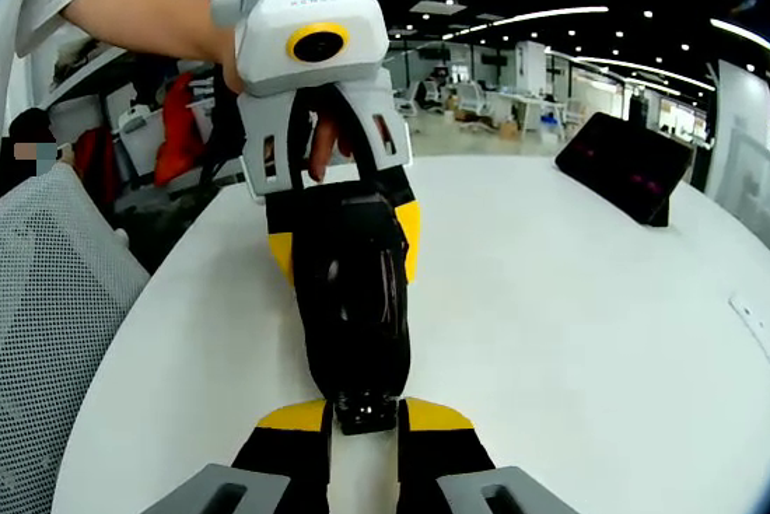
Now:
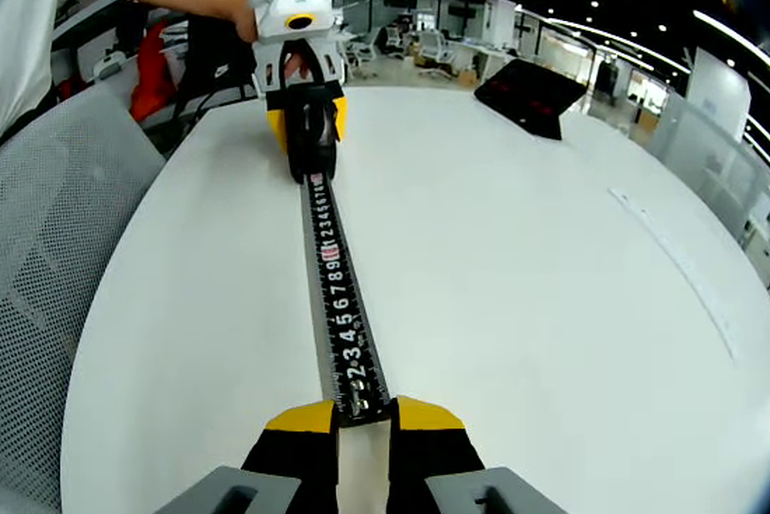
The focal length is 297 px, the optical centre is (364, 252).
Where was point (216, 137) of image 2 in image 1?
[218, 244]
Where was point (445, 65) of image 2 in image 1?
[486, 117]
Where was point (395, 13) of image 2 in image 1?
[431, 66]
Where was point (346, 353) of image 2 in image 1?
out of view
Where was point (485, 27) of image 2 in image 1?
[518, 74]
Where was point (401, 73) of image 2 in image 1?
[442, 129]
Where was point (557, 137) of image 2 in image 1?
[664, 223]
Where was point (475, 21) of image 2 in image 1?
[508, 69]
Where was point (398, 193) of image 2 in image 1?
[518, 420]
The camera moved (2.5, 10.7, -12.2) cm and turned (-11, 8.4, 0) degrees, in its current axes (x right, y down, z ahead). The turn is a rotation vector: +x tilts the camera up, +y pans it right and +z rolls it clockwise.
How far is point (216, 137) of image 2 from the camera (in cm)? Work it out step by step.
In image 1: (218, 244)
Lens distortion: too large to triangulate
Estimated depth ~ 36.2 cm
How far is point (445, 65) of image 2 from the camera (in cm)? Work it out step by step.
In image 1: (486, 117)
Lens distortion: too large to triangulate
Estimated depth ~ 383.3 cm
